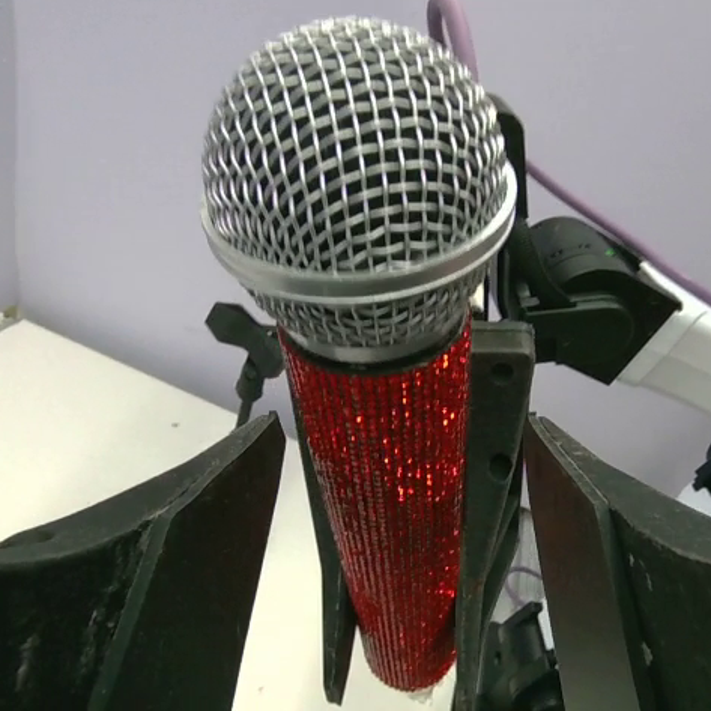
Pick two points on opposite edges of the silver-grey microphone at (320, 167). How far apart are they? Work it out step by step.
Actual size ≈ 5.1 cm
Edges: (214, 111), (489, 257)
Apparent size = √((489 - 214)² + (257 - 111)²) = 311 px
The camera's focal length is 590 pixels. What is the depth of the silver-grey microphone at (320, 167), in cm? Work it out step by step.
Depth = focal length × actual size / apparent size = 590 × 5.1 / 311 = 9.7 cm
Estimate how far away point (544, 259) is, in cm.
28.0
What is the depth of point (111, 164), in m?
0.716
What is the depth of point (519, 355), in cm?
18.9
